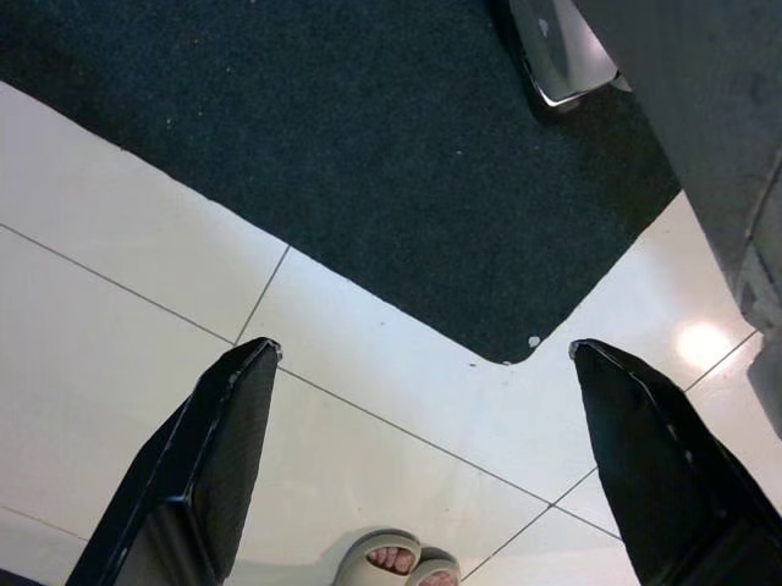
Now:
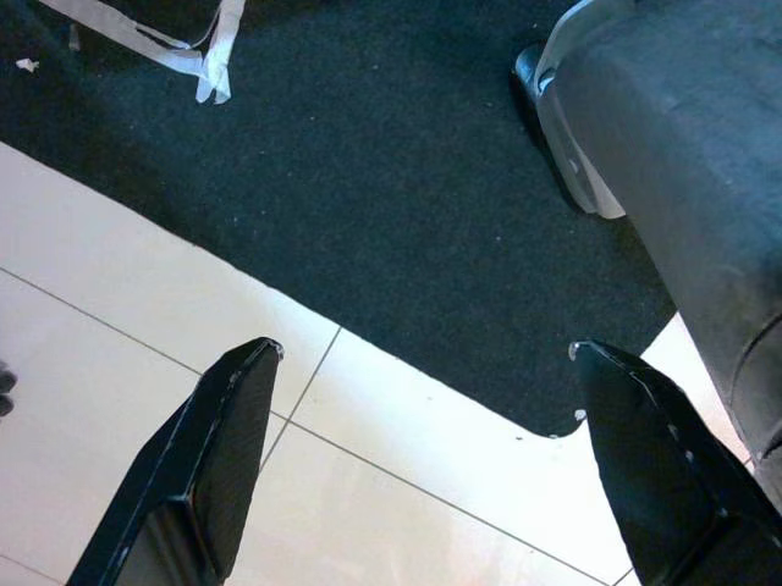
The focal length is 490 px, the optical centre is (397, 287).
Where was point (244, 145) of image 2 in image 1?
[175, 31]
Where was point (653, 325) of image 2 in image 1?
[613, 251]
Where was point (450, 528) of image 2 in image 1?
[401, 452]
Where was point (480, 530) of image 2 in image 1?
[431, 454]
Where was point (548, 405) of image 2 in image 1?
[502, 332]
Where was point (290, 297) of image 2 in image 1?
[233, 212]
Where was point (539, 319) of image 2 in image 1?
[498, 241]
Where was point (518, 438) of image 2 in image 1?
[471, 365]
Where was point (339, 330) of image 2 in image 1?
[287, 249]
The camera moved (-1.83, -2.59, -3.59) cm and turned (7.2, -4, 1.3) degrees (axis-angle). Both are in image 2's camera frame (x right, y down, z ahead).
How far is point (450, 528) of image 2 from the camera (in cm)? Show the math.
In image 1: (401, 452)
Lens distortion: small
Without the rotation = (401, 452) rotated by (-7.2, 4, -1.3) degrees = (441, 524)
Disparity in x = 441 - 450 = -9 px, too small to triangulate
Depth ~ 81.8 cm
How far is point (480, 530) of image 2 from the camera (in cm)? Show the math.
In image 1: (431, 454)
Lens distortion: small
Without the rotation = (431, 454) rotated by (-7.2, 4, -1.3) degrees = (473, 527)
Disparity in x = 473 - 480 = -7 px, too small to triangulate
Depth ~ 81.4 cm
